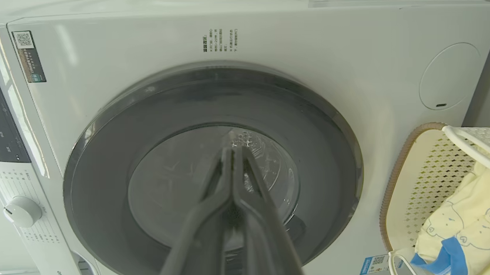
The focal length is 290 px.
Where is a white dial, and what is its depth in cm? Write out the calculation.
Location: (22, 211)
Endpoints: (11, 200), (34, 223)
Size in the image = √((34 - 11)² + (223 - 200)²) = 33 px
True size ≈ 5.0 cm
Depth = focal length × true size / size in the image = 290 × 5.0 / 33 = 43.9 cm
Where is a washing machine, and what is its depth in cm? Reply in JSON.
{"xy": [105, 88], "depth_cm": 37.8}
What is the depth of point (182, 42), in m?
0.362
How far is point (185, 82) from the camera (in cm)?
34.1
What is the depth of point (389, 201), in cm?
53.1
